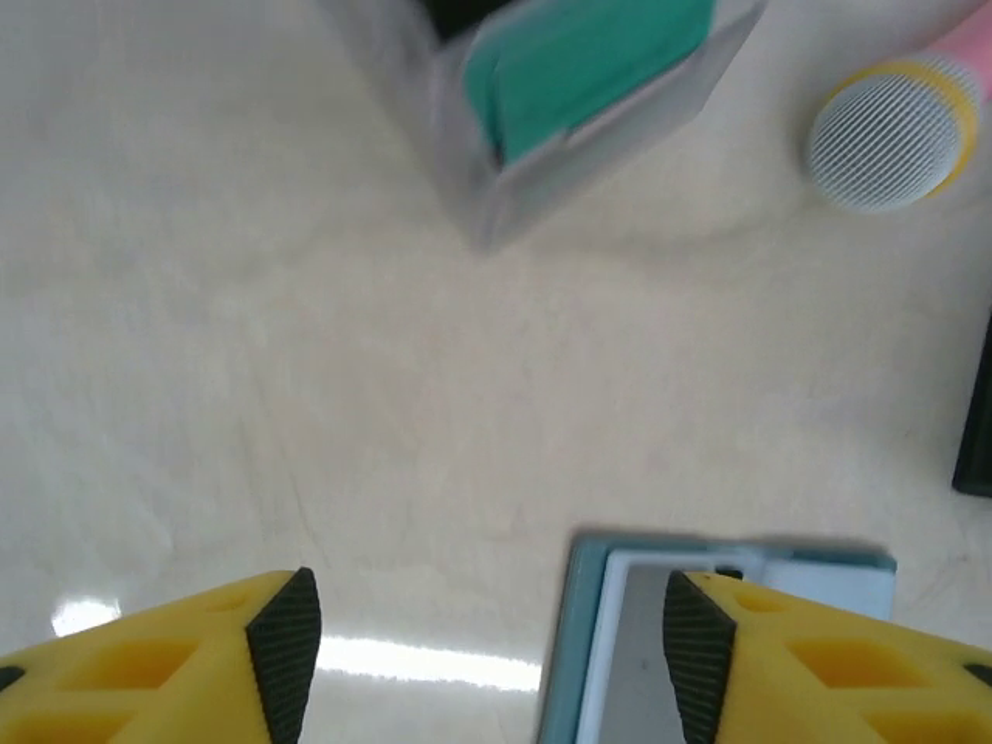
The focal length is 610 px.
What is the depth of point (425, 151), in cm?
20.1
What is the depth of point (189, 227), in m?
0.185
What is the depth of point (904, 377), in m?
0.269
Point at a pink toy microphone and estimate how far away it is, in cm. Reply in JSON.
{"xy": [893, 135], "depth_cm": 20.4}
